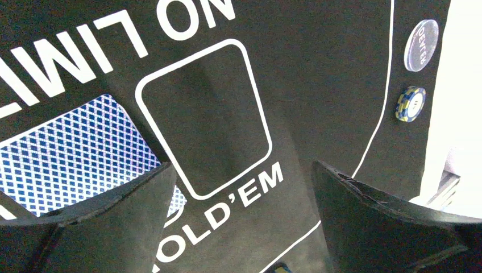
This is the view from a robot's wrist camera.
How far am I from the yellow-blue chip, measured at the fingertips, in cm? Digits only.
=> 22.8
